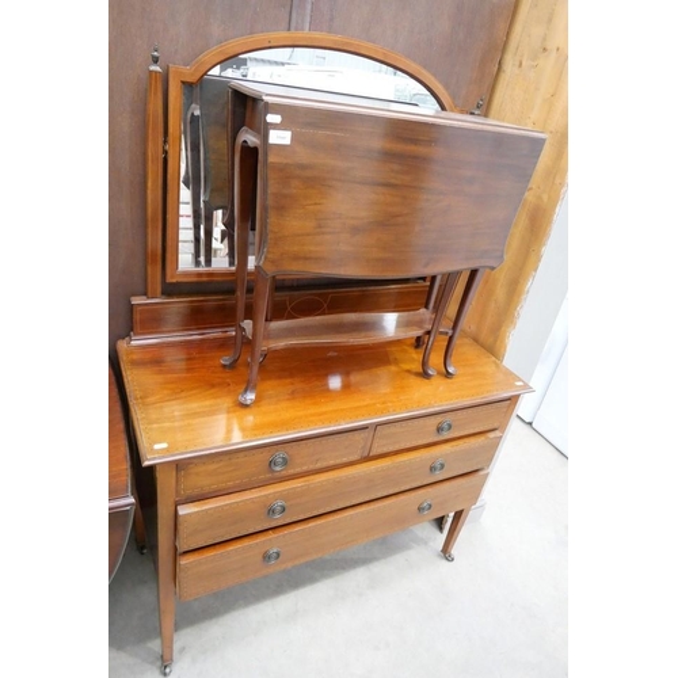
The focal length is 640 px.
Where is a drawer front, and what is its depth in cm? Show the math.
Pixel: (328, 491)
Endpoints: (179, 529), (496, 445)
Size in the image = sqrt((496 - 179)^2 + (529 - 445)^2) = 328 px
Real size: about 87.9 cm
Depth = focal length * real size / size in the image = 640 * 87.9 / 328 = 171.5 cm
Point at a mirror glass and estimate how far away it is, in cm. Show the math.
Pixel: (216, 132)
Endpoints: (181, 202), (349, 53)
Size in the image = sqrt((349 - 181)^2 + (202 - 53)^2) = 225 px
Real size: about 58.8 cm
Depth = focal length * real size / size in the image = 640 * 58.8 / 225 = 167.3 cm
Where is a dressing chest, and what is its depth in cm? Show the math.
Pixel: (305, 453)
Endpoints: (159, 482), (513, 412)
Size in the image = sqrt((513 - 159)^2 + (482 - 412)^2) = 361 px
Real size: about 95.9 cm
Depth = focal length * real size / size in the image = 640 * 95.9 / 361 = 170.0 cm
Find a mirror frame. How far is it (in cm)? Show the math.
Pixel: (210, 64)
Endpoints: (151, 235), (360, 40)
Size in the image = sqrt((360 - 151)^2 + (235 - 40)^2) = 286 px
Real size: about 72.7 cm
Depth = focal length * real size / size in the image = 640 * 72.7 / 286 = 162.7 cm
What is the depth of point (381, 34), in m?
1.695
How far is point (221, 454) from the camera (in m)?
1.512
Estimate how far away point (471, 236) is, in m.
1.646
